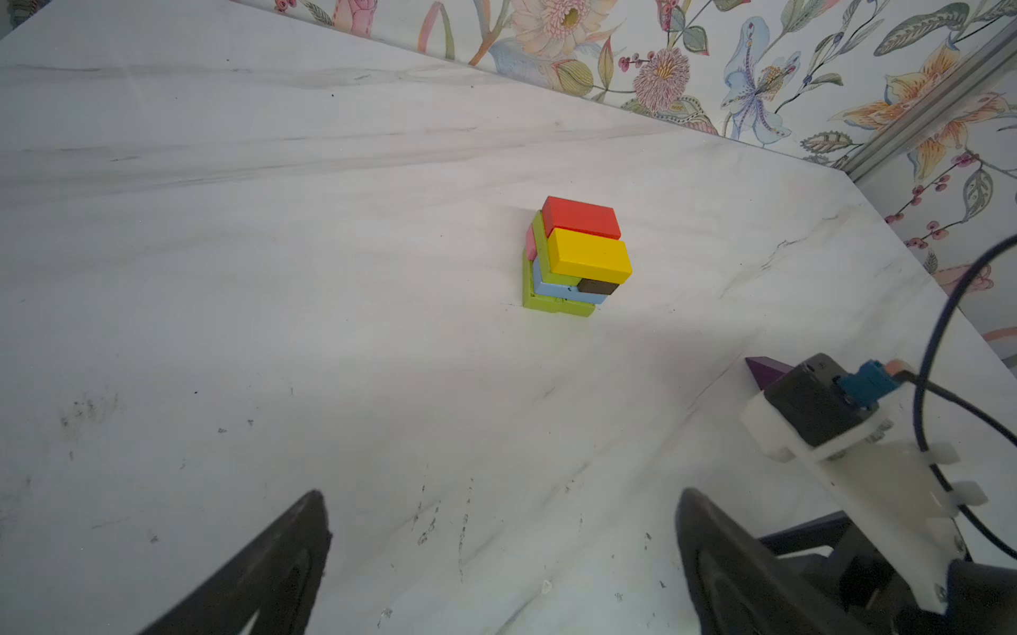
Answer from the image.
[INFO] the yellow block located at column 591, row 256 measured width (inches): 1.3
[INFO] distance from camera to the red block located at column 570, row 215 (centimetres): 28.2
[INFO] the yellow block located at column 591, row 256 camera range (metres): 0.264
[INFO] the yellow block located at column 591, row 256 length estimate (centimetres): 6.4
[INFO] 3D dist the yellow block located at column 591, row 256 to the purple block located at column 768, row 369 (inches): 8.0
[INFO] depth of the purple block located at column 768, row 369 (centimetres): 32.1
